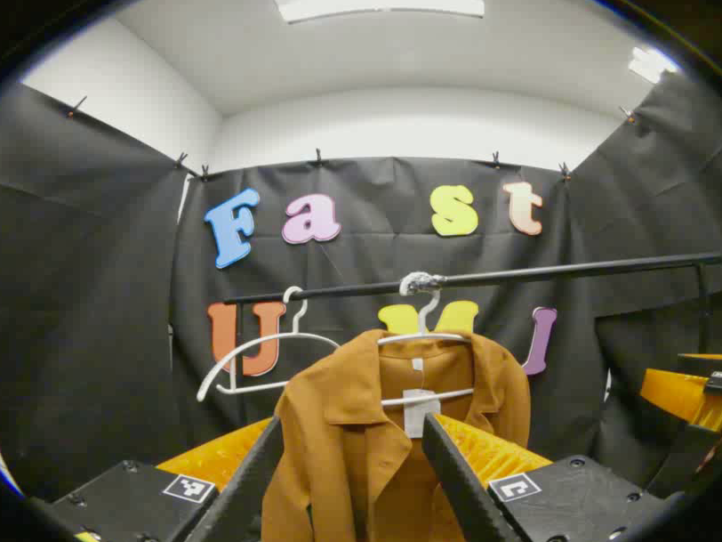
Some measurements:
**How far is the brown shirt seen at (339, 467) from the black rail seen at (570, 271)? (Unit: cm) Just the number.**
38.0

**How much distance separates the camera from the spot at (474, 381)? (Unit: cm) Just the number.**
34.4

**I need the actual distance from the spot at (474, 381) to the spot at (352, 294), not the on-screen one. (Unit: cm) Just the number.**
22.9

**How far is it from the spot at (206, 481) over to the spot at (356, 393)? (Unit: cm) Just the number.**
24.1

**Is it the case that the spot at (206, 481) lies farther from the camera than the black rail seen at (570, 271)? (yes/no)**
no

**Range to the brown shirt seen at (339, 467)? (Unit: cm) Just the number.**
25.5

